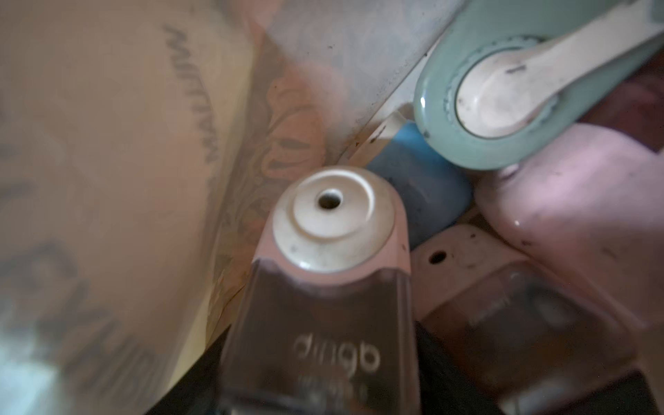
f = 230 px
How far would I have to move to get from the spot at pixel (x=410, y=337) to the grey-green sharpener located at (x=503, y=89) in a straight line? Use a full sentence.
The spot at pixel (x=410, y=337) and the grey-green sharpener located at (x=503, y=89) are 0.078 meters apart.
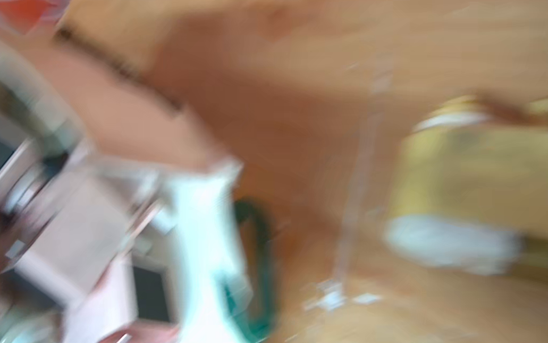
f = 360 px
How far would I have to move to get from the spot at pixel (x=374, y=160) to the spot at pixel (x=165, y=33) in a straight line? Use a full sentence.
The spot at pixel (x=374, y=160) and the spot at pixel (x=165, y=33) are 0.302 meters apart.
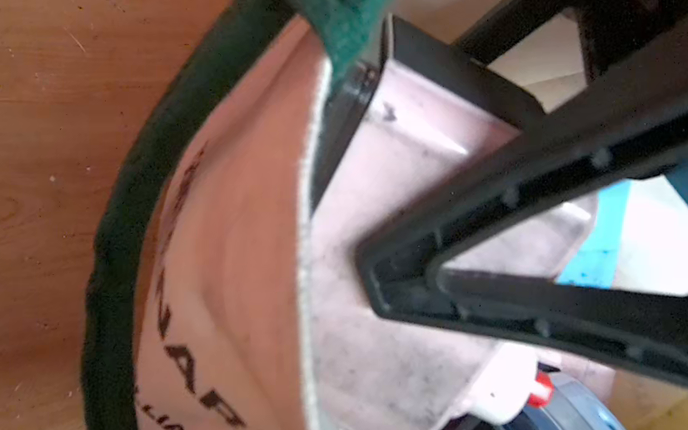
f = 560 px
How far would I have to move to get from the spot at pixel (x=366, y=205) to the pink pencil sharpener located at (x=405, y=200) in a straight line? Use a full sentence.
The spot at pixel (x=366, y=205) and the pink pencil sharpener located at (x=405, y=200) are 0.009 meters apart.
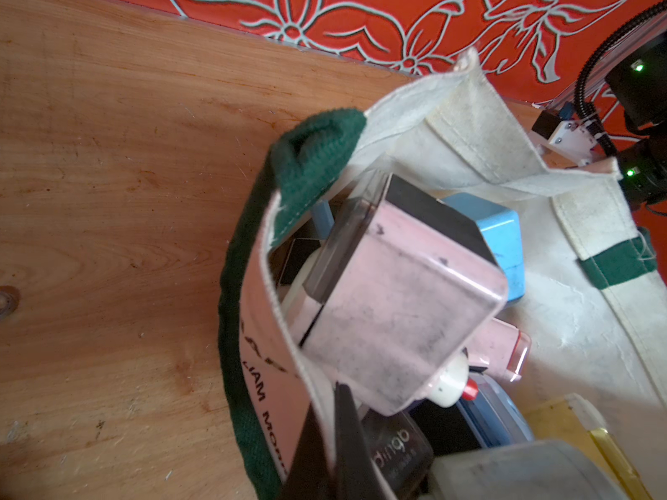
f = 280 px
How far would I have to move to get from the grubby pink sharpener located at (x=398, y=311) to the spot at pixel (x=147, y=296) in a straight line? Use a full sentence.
The grubby pink sharpener located at (x=398, y=311) and the spot at pixel (x=147, y=296) are 0.232 meters apart.
